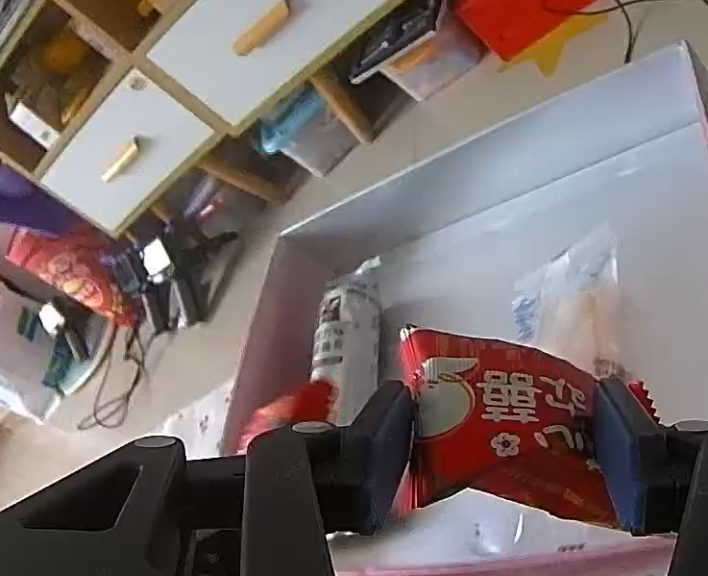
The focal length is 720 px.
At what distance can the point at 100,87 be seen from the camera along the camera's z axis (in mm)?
1136

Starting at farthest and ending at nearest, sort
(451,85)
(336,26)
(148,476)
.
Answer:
(451,85)
(336,26)
(148,476)

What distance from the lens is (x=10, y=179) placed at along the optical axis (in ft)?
4.422

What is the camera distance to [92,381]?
1.692 meters

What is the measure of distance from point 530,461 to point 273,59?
40.52 inches

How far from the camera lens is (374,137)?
1.213 metres

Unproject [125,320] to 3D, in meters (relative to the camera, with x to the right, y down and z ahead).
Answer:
(-0.531, 0.081, 1.603)

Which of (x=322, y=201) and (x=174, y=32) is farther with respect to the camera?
(x=322, y=201)

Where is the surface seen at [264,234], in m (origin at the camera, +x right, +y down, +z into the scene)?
(-0.170, -0.099, 1.353)

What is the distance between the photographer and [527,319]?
0.924 feet

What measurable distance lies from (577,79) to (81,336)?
1.386 meters

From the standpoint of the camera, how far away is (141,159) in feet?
4.061

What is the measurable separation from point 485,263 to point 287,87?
0.841 metres

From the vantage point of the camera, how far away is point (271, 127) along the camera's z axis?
123.4cm

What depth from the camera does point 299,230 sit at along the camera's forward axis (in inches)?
15.69

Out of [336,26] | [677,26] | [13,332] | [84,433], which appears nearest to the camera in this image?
[677,26]

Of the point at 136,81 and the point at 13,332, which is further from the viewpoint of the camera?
the point at 13,332

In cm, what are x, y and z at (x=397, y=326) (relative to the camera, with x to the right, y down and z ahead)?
(2.2, 1.9, 36.5)

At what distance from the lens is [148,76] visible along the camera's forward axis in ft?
3.599

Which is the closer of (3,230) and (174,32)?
(174,32)

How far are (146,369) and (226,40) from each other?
2.352 feet

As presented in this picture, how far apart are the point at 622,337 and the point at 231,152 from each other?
43.49 inches

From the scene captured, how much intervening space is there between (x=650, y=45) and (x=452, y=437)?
840 millimetres
